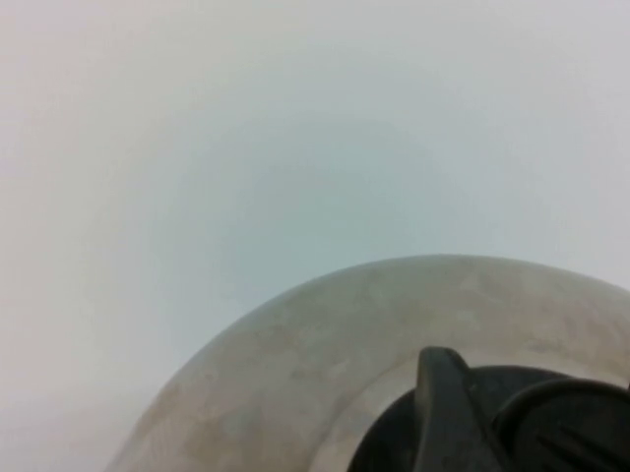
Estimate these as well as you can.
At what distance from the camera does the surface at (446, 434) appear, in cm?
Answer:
8.0 centimetres.
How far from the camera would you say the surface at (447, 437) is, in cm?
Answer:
8.0 centimetres.
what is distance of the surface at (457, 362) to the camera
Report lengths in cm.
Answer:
10.4 centimetres.
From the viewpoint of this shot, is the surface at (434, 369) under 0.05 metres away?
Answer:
No.
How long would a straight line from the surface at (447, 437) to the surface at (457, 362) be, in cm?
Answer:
2.6 centimetres.
